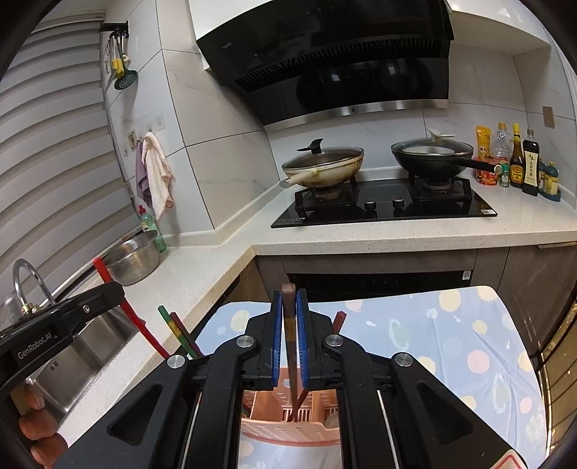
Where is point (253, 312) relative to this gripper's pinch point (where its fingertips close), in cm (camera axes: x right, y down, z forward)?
(-8.0, 11.7, 33.9)

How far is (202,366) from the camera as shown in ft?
0.233

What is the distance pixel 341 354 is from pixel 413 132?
1.067 meters

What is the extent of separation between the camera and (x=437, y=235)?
46.7cm

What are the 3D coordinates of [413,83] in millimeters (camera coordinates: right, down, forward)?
(490, -632, 619)

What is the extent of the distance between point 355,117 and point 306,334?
1049 mm

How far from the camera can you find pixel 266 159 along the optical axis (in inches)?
42.08

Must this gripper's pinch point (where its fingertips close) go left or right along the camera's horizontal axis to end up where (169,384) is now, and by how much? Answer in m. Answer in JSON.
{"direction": "left", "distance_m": 0.039}

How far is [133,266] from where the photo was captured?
24.76 inches

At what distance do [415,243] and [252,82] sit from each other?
837 mm

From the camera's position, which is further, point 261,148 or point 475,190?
point 261,148

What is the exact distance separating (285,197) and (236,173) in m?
0.282

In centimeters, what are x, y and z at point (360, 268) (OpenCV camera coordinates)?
(19.7, 7.4, 60.1)

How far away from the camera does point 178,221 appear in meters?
0.785

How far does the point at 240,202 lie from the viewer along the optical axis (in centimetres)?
86.9

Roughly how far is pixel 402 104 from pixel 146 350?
46.60 inches

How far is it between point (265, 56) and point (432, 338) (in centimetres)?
92.2

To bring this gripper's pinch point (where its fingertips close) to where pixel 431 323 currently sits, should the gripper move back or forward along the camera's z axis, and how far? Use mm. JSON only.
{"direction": "forward", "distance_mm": 204}

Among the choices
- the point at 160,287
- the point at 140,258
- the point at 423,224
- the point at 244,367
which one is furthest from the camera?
the point at 140,258

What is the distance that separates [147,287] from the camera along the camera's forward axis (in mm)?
605

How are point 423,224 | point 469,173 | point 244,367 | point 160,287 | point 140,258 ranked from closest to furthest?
1. point 244,367
2. point 423,224
3. point 160,287
4. point 140,258
5. point 469,173

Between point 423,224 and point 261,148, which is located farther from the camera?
point 261,148

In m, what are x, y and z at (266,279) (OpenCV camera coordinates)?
(-0.080, 0.128, 0.760)

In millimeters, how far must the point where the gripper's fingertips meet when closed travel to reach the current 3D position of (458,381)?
326

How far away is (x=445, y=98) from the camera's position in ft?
2.020

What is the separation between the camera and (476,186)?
65.3 cm
